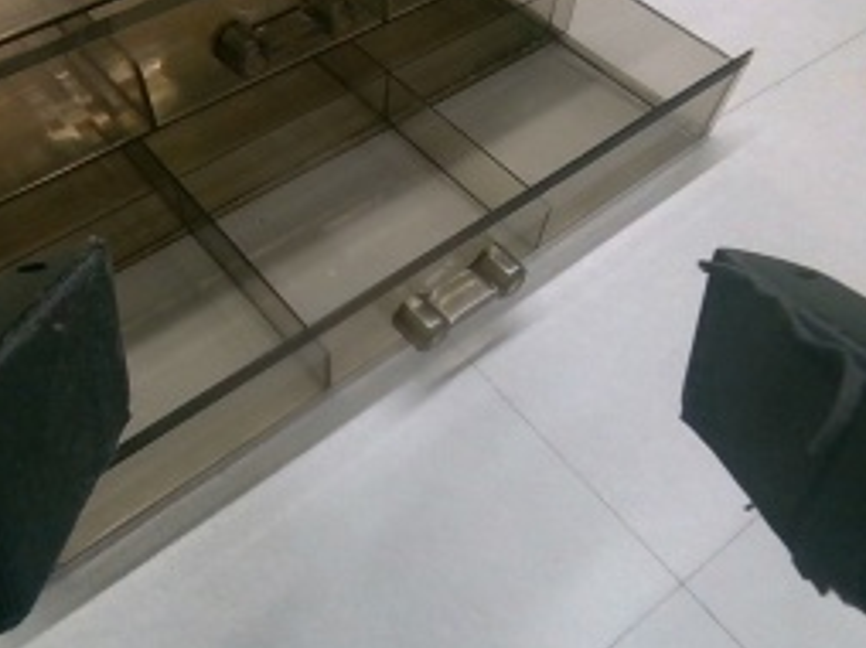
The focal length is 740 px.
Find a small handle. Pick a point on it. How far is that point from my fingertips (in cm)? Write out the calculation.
Where the fingertips would meet: pixel (391, 326), depth ≈ 10.8 cm
Small handle: pixel (496, 274), depth ≈ 17.6 cm
Forward = object depth − fingertip depth = 17.6 − 10.8 = 6.8 cm
Right of the fingertips ≈ 2.8 cm
Down from the fingertips ≈ -1.5 cm
Distance = √(forward² + right² + down²) = √(6.8² + 2.8² + (-1.5)²) = 7.5 cm
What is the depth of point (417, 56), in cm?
23.8
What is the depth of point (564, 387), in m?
0.179
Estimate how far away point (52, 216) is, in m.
0.201
